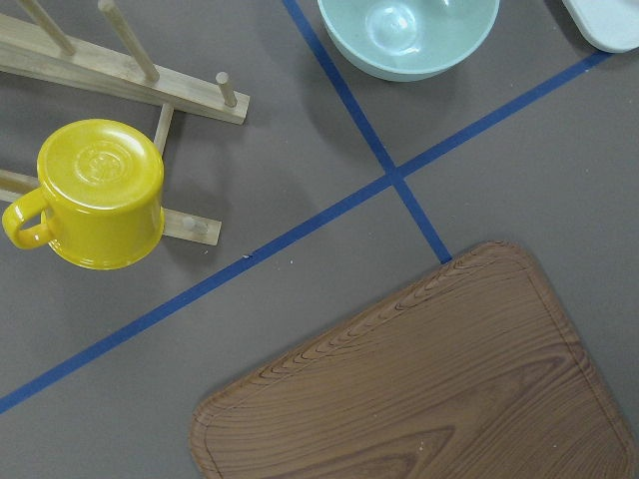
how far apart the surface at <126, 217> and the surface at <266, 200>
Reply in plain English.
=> Measured in 3D, the distance from the surface at <126, 217> to the surface at <266, 200> is 12.7 centimeters.
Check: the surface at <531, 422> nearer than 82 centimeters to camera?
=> yes
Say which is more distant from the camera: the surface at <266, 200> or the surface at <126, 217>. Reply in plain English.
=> Depth comparison of the surface at <266, 200> and the surface at <126, 217>: the farther is the surface at <266, 200>.
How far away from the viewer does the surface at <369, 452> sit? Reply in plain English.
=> The estimated depth of the surface at <369, 452> from the camera is 34.1 centimeters.
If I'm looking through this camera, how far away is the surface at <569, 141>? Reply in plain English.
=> The surface at <569, 141> has a depth from the camera of 38.3 centimeters.
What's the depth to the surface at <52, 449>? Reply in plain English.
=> Measured from the camera, the surface at <52, 449> is 34.2 centimeters away.
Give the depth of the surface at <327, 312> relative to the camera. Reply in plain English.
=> Along the camera's viewing axis, the surface at <327, 312> is 36.0 centimeters out.
